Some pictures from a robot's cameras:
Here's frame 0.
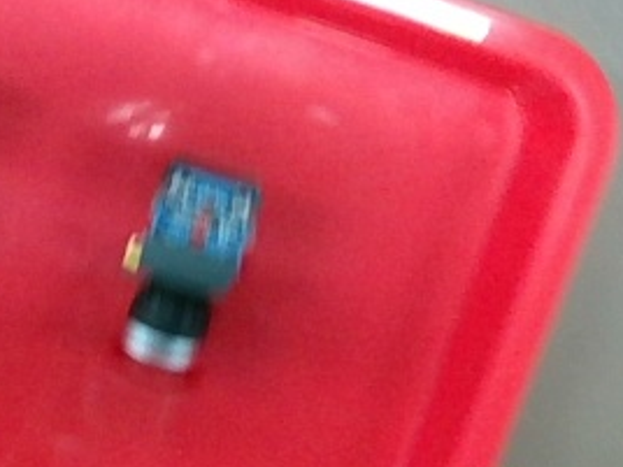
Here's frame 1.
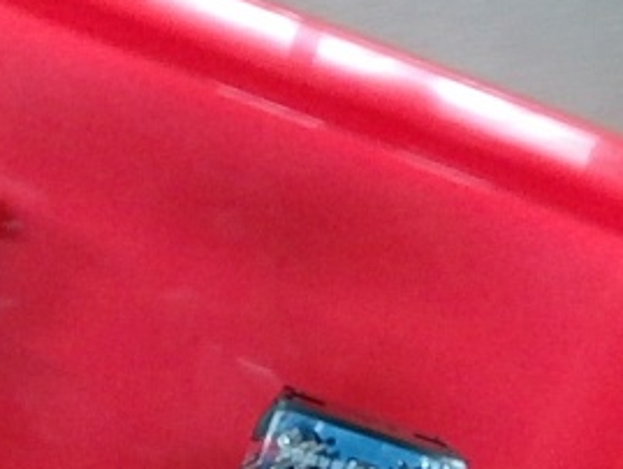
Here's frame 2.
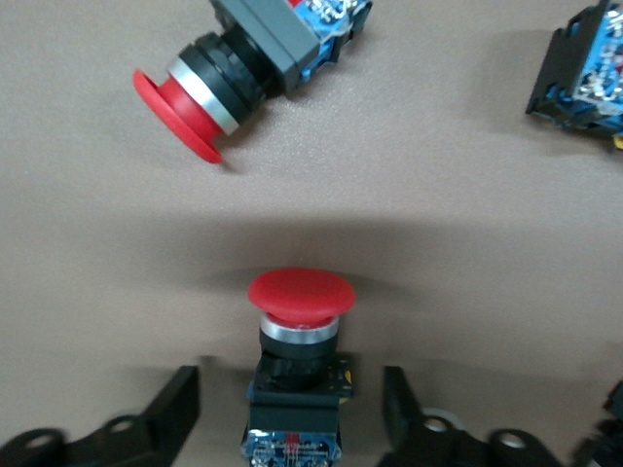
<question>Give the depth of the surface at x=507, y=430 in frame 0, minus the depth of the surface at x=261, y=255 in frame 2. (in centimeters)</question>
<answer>20.9</answer>
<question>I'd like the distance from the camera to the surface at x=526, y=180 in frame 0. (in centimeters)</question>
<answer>32.9</answer>
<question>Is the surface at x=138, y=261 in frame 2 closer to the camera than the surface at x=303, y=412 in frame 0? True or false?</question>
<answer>true</answer>
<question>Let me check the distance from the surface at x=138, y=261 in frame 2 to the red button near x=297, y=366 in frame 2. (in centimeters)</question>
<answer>7.8</answer>
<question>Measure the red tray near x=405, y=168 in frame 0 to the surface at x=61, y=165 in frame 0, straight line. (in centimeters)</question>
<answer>12.5</answer>
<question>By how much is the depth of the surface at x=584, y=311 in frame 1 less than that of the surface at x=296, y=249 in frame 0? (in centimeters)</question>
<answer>8.5</answer>
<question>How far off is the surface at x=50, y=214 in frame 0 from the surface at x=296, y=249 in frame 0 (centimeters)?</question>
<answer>9.1</answer>
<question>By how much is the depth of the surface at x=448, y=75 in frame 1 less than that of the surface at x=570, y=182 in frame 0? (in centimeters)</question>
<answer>9.8</answer>
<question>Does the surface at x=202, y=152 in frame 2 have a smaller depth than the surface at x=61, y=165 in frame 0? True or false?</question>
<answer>true</answer>
